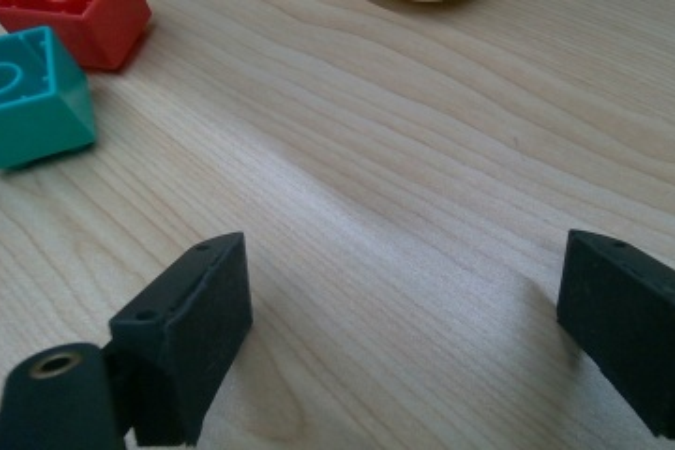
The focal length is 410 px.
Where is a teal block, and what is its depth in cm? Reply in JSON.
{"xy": [32, 105], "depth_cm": 10.7}
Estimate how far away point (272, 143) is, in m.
0.129
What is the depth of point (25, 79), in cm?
11.2
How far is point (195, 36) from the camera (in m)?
0.155
